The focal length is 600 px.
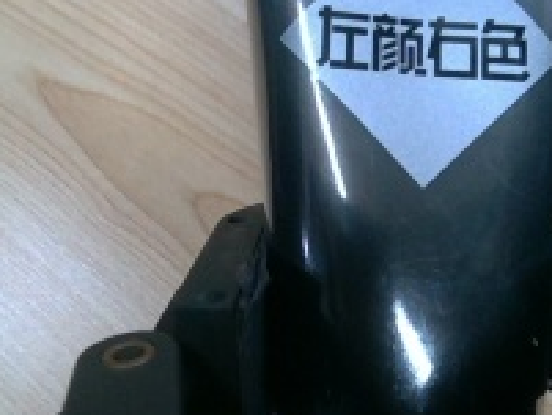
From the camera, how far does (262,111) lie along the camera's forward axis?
0.082 meters

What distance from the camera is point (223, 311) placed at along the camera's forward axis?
71 mm

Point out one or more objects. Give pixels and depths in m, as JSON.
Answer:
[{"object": "glossy black tube", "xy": [413, 202], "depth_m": 0.072}, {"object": "pale diamond label", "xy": [421, 48], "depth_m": 0.070}]

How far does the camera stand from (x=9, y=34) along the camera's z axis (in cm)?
18.5

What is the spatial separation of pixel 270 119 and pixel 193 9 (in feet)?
0.350

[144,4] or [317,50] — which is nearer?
[317,50]

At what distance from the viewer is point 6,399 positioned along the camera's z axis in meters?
0.187

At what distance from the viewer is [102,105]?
7.09 inches

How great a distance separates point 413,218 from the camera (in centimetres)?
7.2

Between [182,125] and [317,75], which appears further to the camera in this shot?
[182,125]

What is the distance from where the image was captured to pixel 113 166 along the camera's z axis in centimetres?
18.0

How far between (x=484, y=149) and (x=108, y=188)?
5.18 inches

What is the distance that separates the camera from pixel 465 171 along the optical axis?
71 millimetres

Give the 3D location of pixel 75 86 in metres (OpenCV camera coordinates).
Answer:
(-0.057, -0.035, 0.182)

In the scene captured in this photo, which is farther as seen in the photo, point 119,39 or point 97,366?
point 119,39

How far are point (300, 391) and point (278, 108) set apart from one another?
39 millimetres

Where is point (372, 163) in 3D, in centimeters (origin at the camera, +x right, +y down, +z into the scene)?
(1.2, -0.5, 7.2)

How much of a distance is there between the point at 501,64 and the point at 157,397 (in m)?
0.054
